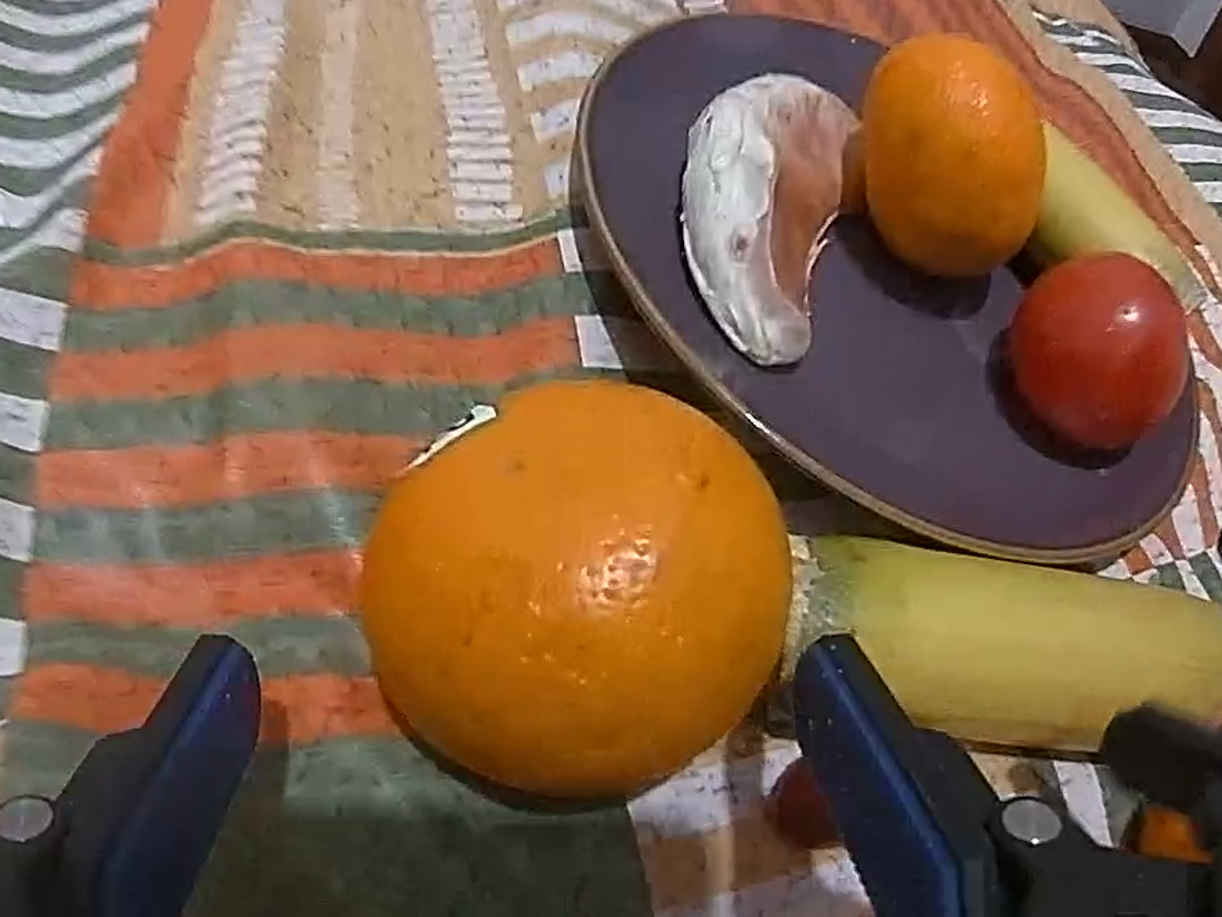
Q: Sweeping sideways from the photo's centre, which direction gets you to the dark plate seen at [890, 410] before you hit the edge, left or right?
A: Right.
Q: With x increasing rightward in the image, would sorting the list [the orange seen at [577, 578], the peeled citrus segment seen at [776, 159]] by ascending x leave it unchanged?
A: Yes.
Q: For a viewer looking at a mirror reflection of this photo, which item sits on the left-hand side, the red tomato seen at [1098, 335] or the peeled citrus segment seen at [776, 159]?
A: The red tomato.
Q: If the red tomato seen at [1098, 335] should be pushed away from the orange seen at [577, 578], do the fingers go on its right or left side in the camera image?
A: Left.
